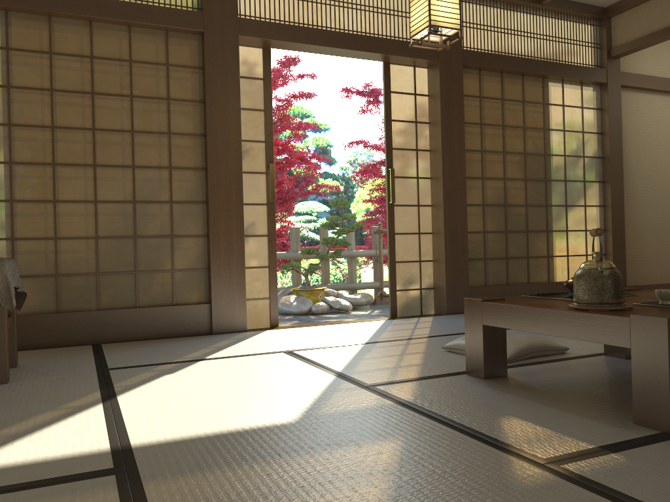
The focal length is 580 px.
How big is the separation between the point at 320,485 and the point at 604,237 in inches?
213

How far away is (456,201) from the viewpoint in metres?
5.13

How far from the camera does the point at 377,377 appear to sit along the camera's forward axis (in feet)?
8.64

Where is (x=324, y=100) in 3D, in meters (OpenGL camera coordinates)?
(-0.21, 2.96, -11.46)

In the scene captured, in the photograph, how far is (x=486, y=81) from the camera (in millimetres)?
5397

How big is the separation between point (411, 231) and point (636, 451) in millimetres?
3642

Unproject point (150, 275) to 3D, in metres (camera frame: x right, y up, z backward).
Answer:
(-1.32, -0.18, -4.15)

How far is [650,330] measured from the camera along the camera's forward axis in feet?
5.87

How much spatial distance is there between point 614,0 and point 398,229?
324 cm

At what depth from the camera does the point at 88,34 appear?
4008 millimetres

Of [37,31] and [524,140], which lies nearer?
[37,31]

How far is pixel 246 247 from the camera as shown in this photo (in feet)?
15.0

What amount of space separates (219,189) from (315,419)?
8.57 feet

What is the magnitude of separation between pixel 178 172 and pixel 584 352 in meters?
2.95

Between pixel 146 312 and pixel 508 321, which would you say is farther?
pixel 146 312

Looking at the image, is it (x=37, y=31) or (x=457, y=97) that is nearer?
(x=37, y=31)

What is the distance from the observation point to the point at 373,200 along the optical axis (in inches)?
383

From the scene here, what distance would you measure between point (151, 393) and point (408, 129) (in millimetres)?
3507

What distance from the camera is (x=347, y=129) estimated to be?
11.5 meters

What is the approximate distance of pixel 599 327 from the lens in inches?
77.3

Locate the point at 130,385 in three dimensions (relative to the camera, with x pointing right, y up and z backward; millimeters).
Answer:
(-922, -606, -2617)

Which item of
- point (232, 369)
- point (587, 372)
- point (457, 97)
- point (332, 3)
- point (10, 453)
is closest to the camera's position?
point (10, 453)

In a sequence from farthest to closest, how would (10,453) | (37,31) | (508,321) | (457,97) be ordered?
(457,97) > (37,31) > (508,321) > (10,453)
